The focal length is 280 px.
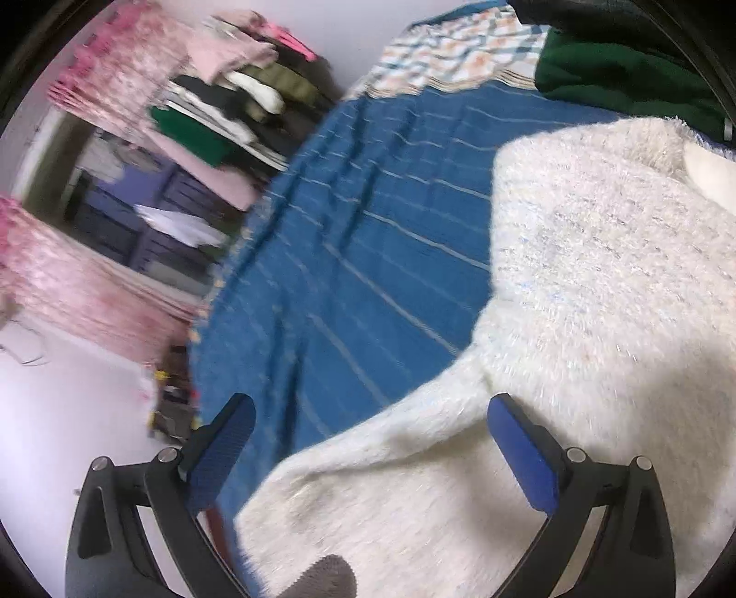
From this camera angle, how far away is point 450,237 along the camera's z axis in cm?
24.9

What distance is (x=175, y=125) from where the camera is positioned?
0.95 m

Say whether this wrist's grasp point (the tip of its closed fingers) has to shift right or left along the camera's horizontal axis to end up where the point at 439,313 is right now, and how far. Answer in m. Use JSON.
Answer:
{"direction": "right", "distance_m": 0.056}

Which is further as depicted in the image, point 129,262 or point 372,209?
point 129,262

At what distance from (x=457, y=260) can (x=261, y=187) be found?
151.3cm

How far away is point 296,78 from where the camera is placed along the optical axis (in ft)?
3.45

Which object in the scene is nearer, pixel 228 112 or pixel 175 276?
pixel 228 112

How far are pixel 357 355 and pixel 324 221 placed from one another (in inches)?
9.29

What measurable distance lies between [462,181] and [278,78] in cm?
142.2

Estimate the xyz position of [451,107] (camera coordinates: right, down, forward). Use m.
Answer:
(0.120, -0.299, 0.320)

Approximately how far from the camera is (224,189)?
129.7 centimetres

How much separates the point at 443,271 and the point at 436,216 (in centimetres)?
6.8

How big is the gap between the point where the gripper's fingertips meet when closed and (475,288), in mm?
127

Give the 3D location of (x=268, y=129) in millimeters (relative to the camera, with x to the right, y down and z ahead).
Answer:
(-536, -965, 1195)

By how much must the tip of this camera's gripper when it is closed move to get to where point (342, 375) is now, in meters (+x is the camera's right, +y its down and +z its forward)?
(-0.026, 0.026, 0.137)

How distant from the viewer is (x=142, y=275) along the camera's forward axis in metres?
1.52

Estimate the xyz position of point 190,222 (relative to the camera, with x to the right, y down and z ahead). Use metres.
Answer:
(-1.077, -0.538, 1.377)

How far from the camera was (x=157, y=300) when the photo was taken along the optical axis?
1.55m

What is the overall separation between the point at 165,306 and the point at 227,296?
1522mm

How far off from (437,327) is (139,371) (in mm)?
2313

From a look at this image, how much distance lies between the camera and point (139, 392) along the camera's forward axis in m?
1.50

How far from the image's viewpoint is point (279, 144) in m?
1.25

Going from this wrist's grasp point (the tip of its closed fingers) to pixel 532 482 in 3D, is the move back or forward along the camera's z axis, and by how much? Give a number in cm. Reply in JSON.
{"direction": "back", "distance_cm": 6.5}

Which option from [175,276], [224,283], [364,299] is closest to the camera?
[364,299]

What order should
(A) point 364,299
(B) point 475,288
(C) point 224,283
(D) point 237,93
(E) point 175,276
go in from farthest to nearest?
(E) point 175,276 > (D) point 237,93 > (C) point 224,283 > (A) point 364,299 > (B) point 475,288

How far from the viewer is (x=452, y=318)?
0.702 ft

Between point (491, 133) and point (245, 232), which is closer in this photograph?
point (491, 133)
